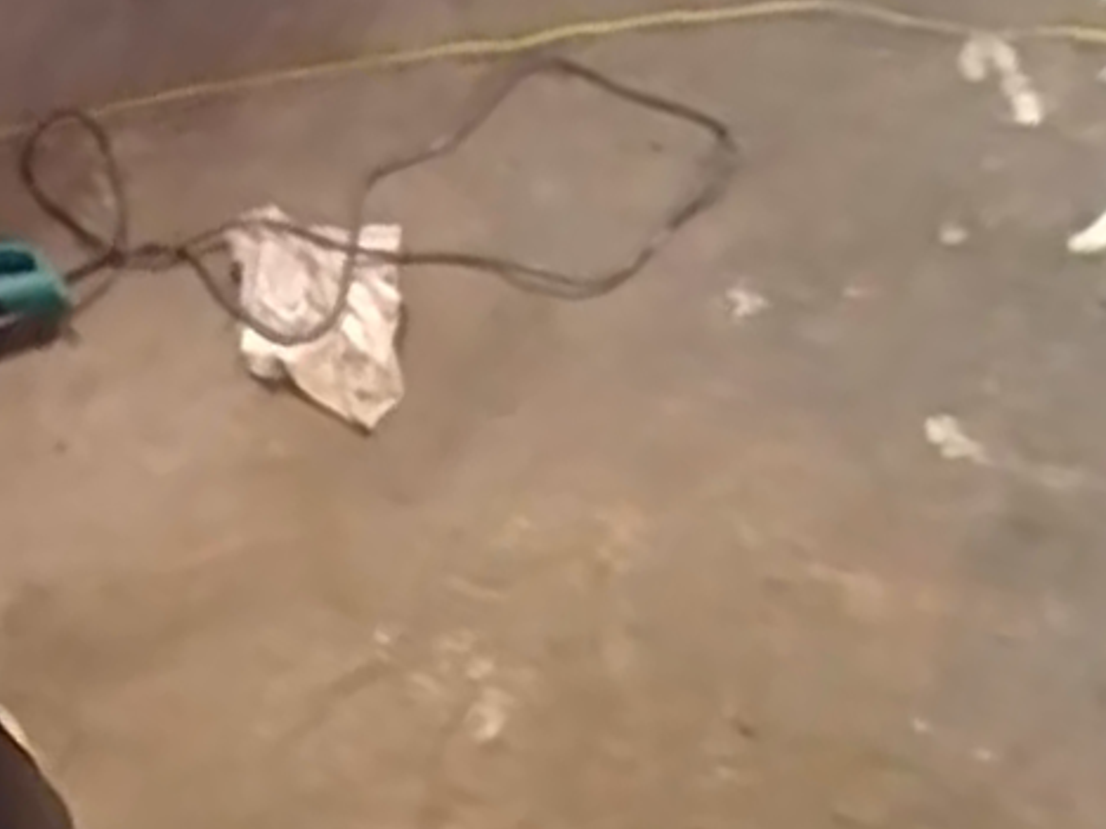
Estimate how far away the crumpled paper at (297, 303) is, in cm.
166.6
